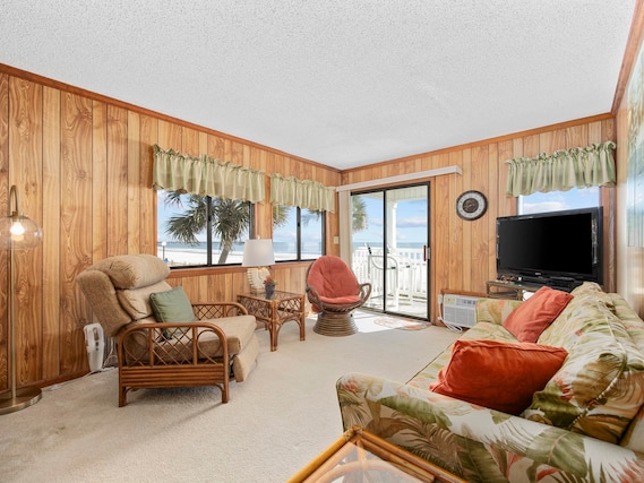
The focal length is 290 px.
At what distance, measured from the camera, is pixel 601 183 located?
284cm

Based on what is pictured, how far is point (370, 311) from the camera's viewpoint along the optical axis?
4.83m

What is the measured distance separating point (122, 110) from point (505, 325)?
12.8 feet

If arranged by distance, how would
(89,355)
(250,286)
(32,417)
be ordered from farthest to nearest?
1. (250,286)
2. (89,355)
3. (32,417)

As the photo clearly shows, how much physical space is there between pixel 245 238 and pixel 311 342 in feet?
5.30

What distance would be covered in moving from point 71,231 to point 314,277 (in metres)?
2.54

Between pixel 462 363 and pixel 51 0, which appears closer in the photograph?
pixel 462 363

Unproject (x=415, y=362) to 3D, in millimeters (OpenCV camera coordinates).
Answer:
(901, 1158, 2780)

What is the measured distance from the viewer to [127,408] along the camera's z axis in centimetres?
205

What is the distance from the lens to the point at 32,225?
2123 mm

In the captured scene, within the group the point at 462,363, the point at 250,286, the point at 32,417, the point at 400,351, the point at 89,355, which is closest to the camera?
the point at 462,363

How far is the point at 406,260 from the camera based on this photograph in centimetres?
501

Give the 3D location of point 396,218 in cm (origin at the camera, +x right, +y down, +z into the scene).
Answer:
(124, -37, 481)

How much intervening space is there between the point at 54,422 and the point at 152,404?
54 centimetres

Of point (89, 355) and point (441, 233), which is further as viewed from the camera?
point (441, 233)

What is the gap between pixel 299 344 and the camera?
3331 mm

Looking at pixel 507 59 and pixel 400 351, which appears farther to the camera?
pixel 400 351

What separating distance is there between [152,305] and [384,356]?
2147mm

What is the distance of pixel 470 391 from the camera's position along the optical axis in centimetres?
94

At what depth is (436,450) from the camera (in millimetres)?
895

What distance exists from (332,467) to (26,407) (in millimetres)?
2440

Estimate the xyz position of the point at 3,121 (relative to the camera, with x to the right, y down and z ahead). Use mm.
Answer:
(-2397, -904, 2257)

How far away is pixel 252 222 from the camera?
13.0ft
